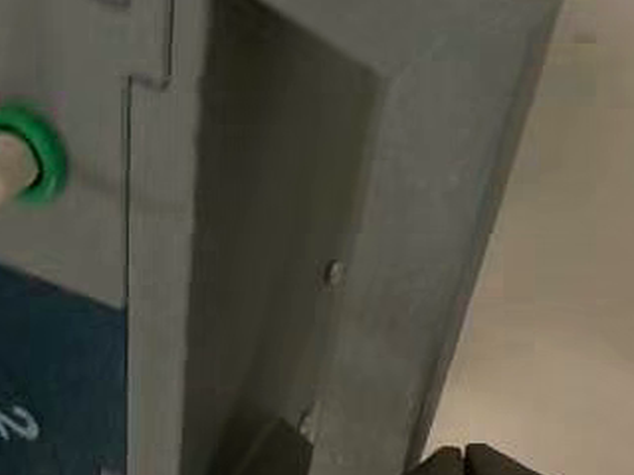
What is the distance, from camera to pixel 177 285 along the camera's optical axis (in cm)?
13.0

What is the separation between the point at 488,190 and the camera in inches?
4.13

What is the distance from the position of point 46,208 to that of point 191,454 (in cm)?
4.9

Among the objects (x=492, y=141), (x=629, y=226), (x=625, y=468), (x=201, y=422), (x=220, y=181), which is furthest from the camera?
(x=625, y=468)

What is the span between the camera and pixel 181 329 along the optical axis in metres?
0.134

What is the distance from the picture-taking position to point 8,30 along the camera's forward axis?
0.398ft

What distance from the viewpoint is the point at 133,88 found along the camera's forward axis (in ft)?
0.385

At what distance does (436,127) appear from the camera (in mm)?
102

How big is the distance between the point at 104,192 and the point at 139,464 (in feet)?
0.172

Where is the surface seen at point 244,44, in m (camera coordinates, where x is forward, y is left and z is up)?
(0.119, 0.009, 0.026)

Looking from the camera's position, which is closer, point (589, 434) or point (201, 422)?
point (201, 422)

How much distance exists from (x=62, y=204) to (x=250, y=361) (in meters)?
0.045

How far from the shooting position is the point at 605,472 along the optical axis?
21.7 cm

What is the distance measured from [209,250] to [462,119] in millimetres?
48

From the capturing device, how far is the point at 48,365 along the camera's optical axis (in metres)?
0.149

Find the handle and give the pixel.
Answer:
(323, 230)

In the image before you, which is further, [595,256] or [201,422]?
[595,256]

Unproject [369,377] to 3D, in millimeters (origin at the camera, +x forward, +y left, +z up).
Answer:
(123, -8, -21)
